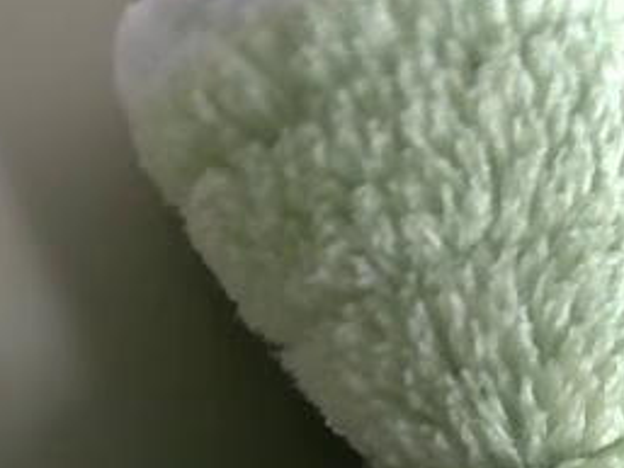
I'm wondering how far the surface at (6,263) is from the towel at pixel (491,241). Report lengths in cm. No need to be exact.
about 4 centimeters
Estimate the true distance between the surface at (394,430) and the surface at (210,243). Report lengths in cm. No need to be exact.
about 2 centimeters
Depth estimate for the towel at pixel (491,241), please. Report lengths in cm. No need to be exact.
about 6 centimeters
